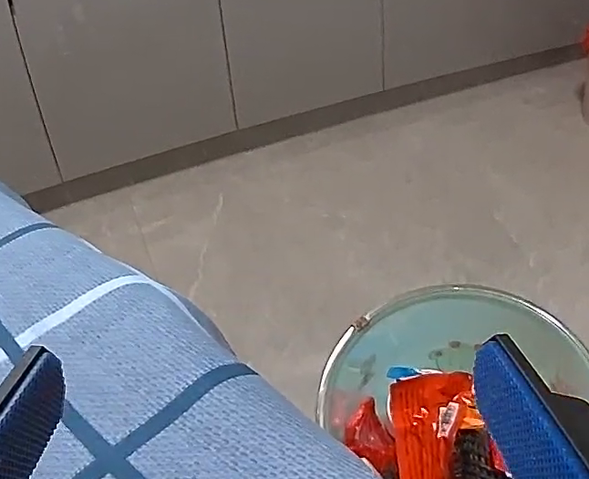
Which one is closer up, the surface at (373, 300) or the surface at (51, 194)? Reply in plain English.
The surface at (373, 300) is closer to the camera.

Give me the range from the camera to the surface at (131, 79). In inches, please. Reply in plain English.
It's about 44 inches away.

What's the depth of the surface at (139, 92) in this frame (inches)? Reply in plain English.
Approximately 45 inches.

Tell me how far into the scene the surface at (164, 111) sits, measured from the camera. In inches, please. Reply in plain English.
Close to 47 inches.

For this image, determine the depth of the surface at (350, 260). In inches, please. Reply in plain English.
Maybe 42 inches.

